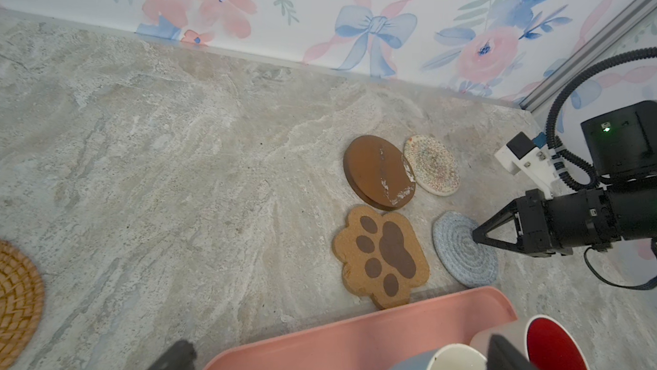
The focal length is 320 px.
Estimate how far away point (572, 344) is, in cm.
31.8
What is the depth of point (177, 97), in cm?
37.1
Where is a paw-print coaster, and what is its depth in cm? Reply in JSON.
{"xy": [378, 251], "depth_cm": 36.9}
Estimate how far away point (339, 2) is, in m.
0.462
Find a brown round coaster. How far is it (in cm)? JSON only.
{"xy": [378, 172], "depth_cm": 42.8}
